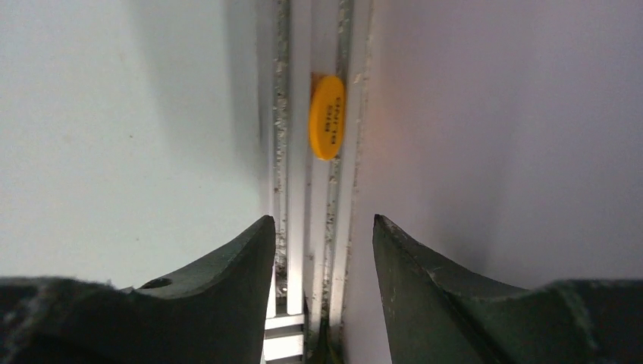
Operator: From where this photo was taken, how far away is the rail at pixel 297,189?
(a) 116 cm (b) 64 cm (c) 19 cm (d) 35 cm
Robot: c
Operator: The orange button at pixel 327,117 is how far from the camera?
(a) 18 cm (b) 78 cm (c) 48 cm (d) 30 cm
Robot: a
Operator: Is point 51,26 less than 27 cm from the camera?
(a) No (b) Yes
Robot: b
